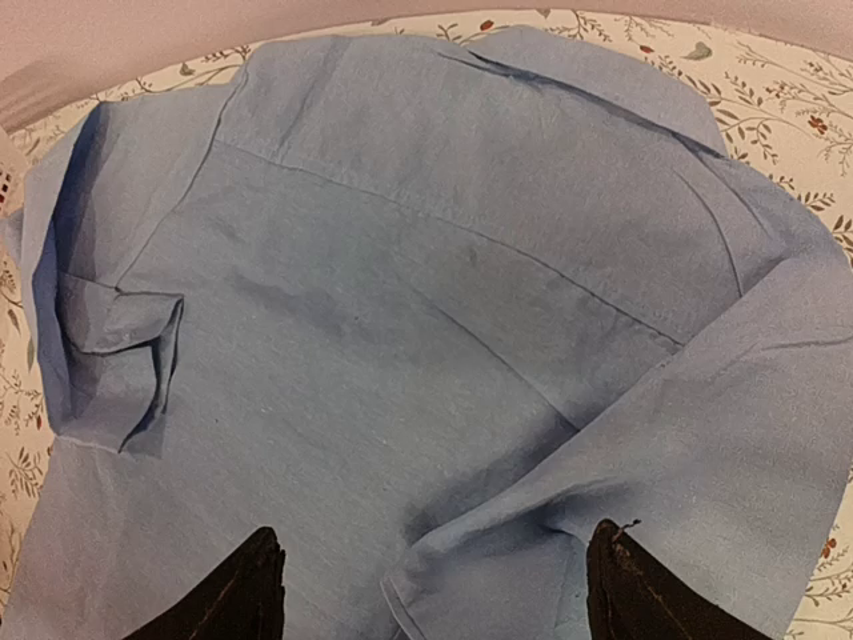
What translation, sideways and vertical only, points the jaws at the cloth @ <481, 299>?
=> Right by 2.3 cm / up by 0.9 cm
